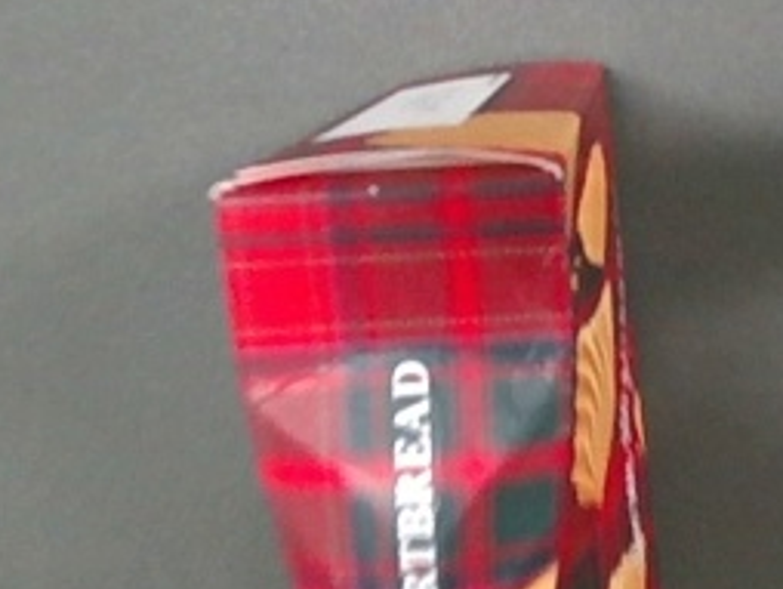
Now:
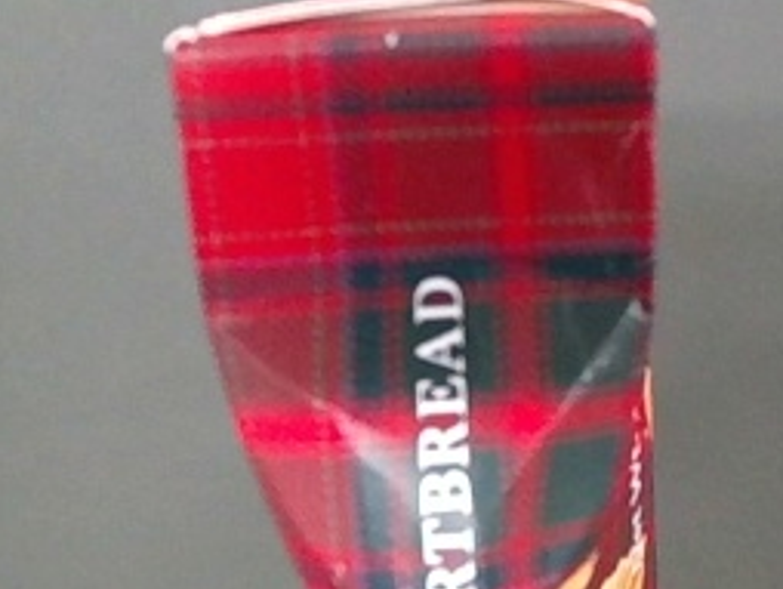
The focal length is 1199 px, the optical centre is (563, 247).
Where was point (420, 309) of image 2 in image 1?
moved
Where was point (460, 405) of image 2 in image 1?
moved
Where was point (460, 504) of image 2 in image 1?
moved
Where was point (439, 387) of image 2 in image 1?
moved
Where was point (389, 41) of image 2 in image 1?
moved
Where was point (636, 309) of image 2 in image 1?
moved
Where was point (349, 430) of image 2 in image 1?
moved
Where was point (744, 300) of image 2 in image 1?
out of view
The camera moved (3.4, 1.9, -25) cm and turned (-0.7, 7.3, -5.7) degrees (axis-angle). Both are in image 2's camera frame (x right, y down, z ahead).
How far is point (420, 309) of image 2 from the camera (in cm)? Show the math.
Match in image 1: it moved, so can't triangulate
Depth ≈ 9.9 cm
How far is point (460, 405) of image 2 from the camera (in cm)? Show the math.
Match in image 1: it moved, so can't triangulate
Depth ≈ 10.0 cm
